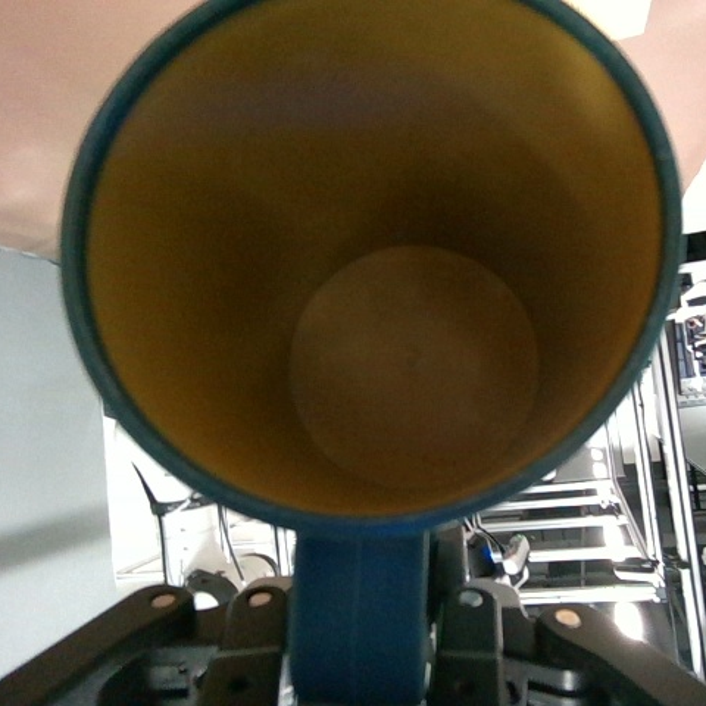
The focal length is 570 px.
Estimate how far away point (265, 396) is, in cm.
13.2
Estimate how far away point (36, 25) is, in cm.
46.4
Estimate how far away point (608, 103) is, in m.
0.08
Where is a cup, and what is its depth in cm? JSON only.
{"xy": [375, 249], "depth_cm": 15.5}
